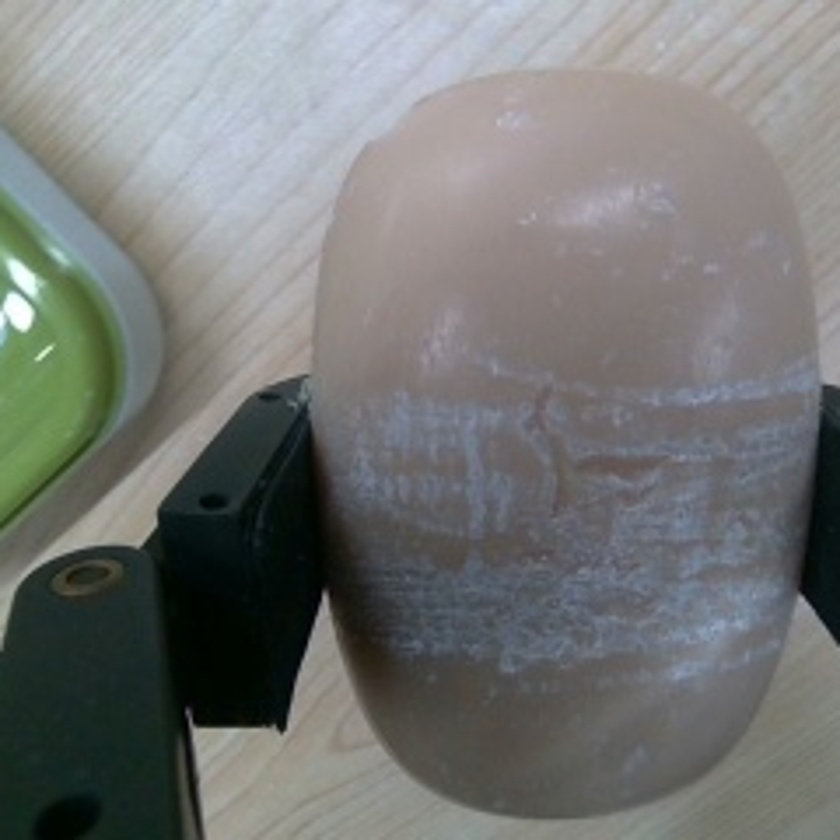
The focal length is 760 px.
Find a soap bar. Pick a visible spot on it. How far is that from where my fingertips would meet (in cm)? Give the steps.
Where the fingertips would meet: at (547, 434), depth ≈ 11.2 cm
Soap bar: at (565, 376), depth ≈ 7.0 cm
Forward = object depth - fingertip depth = 7.0 - 11.2 = -4.2 cm
Right of the fingertips ≈ -0.2 cm
Down from the fingertips ≈ -0.6 cm
Straight-line distance = √(forward² + right² + down²) = √((-4.2)² + (-0.2)² + (-0.6)²) = 4.2 cm
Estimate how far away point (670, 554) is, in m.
0.076
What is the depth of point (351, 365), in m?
0.075
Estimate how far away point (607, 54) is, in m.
0.144
